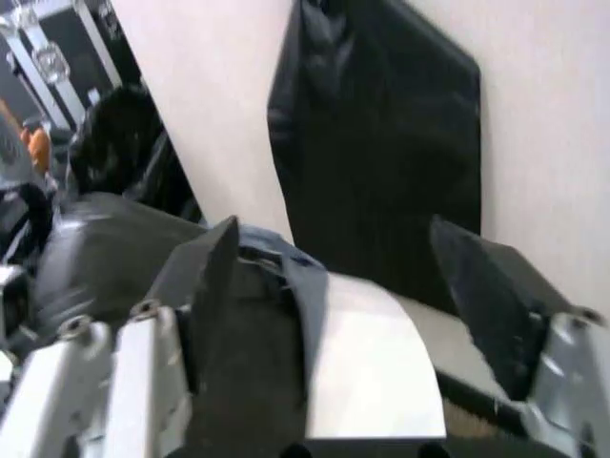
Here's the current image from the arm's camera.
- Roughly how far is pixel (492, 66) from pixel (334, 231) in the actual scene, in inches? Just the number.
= 10.6
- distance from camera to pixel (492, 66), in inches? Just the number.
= 10.8
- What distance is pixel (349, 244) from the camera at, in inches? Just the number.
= 18.9
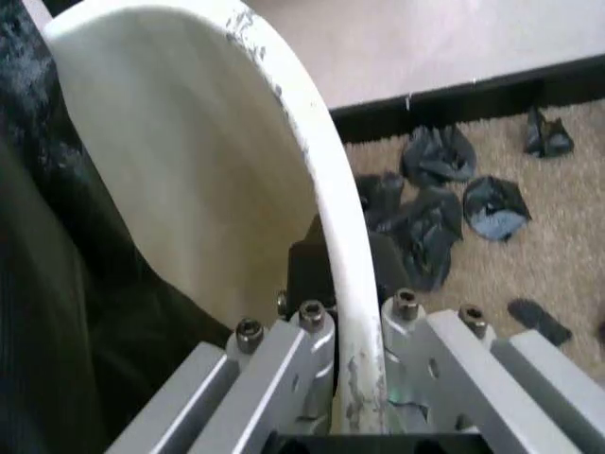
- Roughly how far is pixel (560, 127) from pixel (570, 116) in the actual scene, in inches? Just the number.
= 0.8
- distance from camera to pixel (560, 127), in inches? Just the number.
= 14.1
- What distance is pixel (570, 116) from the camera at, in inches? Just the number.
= 14.4
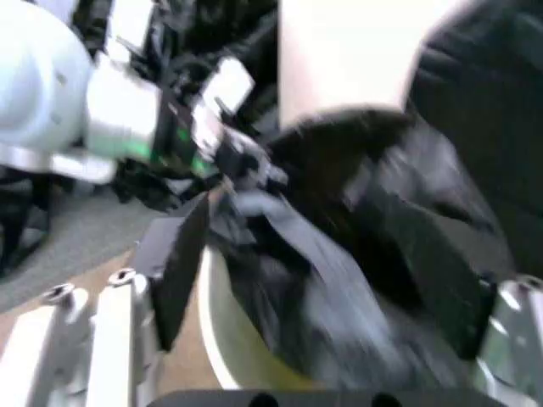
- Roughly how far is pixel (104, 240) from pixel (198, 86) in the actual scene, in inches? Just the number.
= 17.3
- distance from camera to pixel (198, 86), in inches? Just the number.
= 29.7
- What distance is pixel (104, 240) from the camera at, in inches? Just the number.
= 32.0
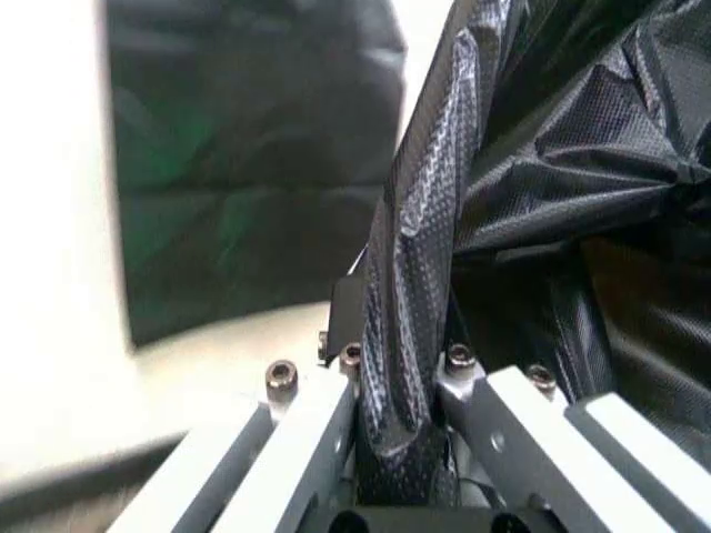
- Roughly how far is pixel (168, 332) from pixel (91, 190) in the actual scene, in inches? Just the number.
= 4.6
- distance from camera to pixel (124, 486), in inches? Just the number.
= 18.1
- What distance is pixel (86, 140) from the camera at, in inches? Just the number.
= 11.3
